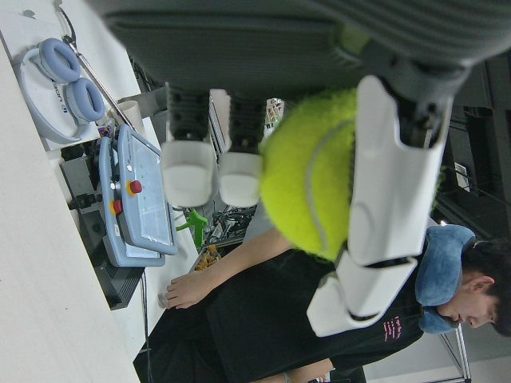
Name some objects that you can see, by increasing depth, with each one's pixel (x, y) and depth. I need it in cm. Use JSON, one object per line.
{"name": "blue headphones", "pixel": [57, 61], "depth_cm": 72.4}
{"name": "white paper cup", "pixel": [131, 109], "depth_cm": 105.3}

